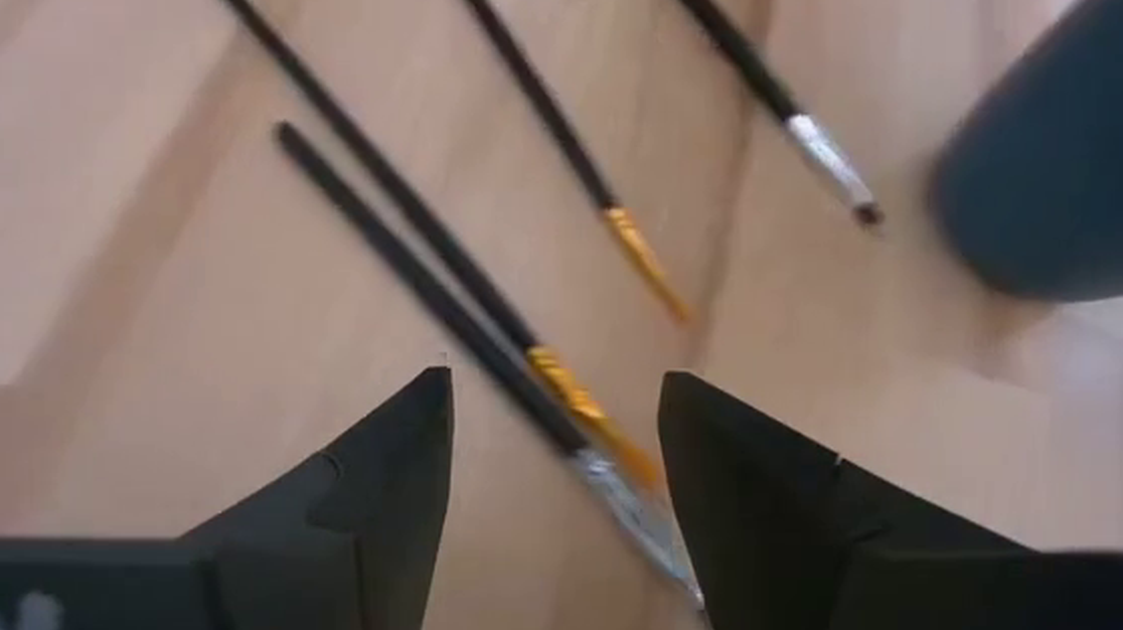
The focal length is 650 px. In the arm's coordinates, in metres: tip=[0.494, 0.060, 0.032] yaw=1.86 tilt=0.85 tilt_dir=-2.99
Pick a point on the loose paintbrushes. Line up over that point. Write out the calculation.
Loose paintbrushes: at (411, 268)
Where the gripper would land: (530, 490)
Gap right in the picture ≈ -0.028 m
Gap up in the picture ≈ 0.049 m
Picture right, in the arm's axes = (cos(yaw), sin(yaw)) = (cos(1.86), sin(1.86)) = (-0.285, 0.958)
Picture up, in the arm's axes = (-sin(yaw), cos(yaw)) = (-0.958, -0.285)
Move = gap right · picture right + gap up · picture up = -0.028 · (-0.285, 0.958) + 0.049 · (-0.958, -0.285) = (-0.039, -0.041) m
Target = tip + move = (0.494, 0.060) + (-0.039, -0.041) = (0.455, 0.019) m
Length of the move = √((-0.039)² + (-0.041)²) = 0.057 m
Lined up to begin with (within 0.02 m)? 0.057 ≥ 0.02, so no
